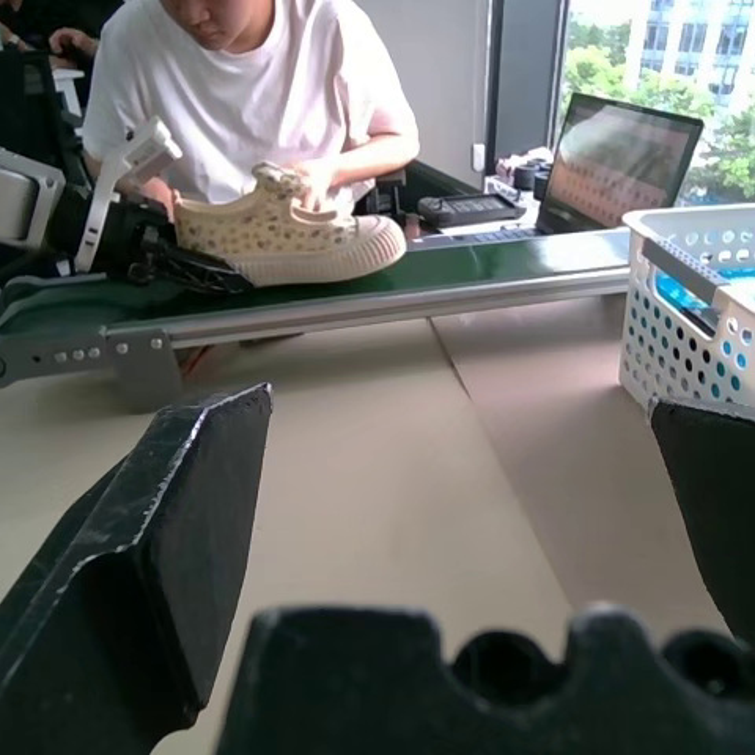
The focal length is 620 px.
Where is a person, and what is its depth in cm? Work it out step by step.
Position in the image: (239, 77)
Endpoints: (87, 109), (411, 109)
Span in the image = 411 - 87 = 324 px
True span ≈ 48.6 cm
Depth = focal length × true span / span in the image = 620 × 48.6 / 324 = 93.0 cm
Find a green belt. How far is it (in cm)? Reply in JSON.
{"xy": [395, 276], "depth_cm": 48.9}
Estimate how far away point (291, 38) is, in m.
0.897
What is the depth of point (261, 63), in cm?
89.6
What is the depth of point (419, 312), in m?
0.477
